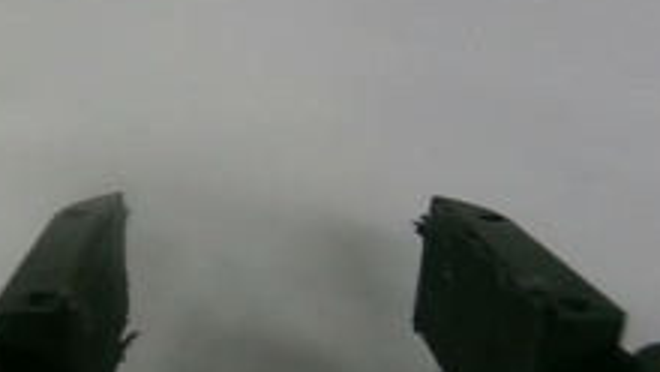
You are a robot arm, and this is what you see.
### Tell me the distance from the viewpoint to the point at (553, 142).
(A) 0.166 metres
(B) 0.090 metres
(A)

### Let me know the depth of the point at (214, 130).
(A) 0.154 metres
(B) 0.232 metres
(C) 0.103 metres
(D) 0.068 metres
(A)

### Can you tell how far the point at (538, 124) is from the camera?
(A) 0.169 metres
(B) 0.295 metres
(A)

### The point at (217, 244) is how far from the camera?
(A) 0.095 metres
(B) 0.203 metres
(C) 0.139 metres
(C)

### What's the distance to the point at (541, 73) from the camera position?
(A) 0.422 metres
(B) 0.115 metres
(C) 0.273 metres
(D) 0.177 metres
(D)

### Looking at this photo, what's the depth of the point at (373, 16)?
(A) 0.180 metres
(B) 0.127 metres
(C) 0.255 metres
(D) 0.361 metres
(A)

